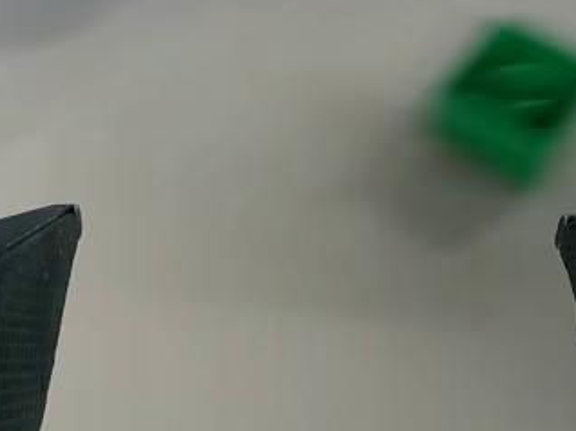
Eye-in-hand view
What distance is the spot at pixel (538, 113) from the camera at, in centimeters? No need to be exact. Looks like 17cm.
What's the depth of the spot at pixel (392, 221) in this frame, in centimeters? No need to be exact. 18cm.
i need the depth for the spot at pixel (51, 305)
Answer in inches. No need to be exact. Roughly 4in.
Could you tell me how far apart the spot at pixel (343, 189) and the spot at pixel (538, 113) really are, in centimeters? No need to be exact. About 5cm apart.
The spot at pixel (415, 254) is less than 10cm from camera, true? No.
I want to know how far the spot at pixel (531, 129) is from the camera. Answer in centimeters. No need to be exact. About 17cm.
